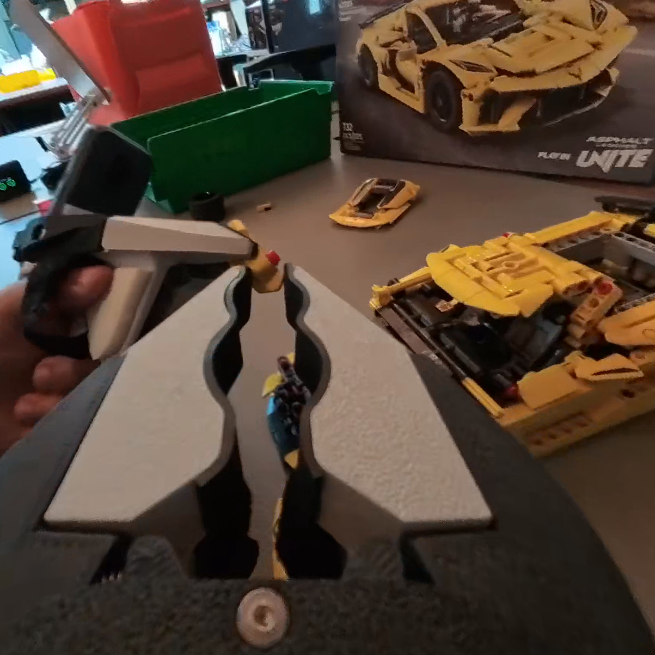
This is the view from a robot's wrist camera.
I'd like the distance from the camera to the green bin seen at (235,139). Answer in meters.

0.556 meters

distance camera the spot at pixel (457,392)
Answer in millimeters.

90 millimeters

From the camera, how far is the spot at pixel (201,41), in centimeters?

102.2 centimeters

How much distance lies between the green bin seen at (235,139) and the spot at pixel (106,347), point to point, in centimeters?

47.5 centimeters

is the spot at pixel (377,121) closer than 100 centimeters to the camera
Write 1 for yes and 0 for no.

1

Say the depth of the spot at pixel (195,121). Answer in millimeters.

709 millimeters

